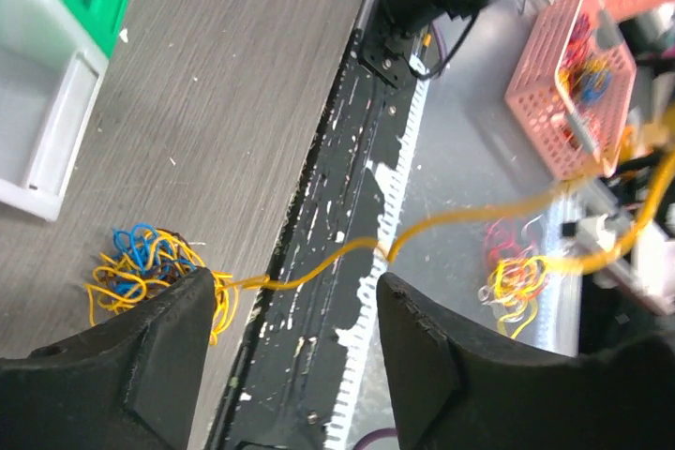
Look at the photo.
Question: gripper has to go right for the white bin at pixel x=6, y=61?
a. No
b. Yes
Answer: a. No

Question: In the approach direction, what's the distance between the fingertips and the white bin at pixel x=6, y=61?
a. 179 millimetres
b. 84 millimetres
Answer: a. 179 millimetres

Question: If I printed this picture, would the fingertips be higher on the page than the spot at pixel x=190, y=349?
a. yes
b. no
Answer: a. yes

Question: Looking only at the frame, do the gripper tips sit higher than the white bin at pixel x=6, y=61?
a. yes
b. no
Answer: b. no

